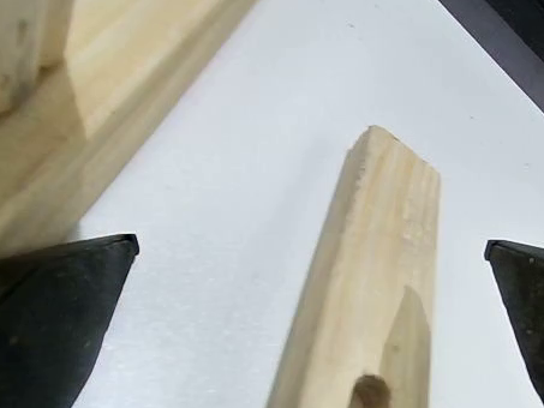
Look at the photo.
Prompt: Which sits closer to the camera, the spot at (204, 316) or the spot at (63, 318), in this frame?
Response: The spot at (63, 318)

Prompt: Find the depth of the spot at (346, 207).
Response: Around 0.121 m

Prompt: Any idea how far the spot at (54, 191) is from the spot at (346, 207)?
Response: Around 0.080 m

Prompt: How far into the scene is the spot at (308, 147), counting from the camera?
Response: Around 0.153 m

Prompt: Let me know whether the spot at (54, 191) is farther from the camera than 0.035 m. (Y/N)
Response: Y

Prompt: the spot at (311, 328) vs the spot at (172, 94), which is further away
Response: The spot at (172, 94)

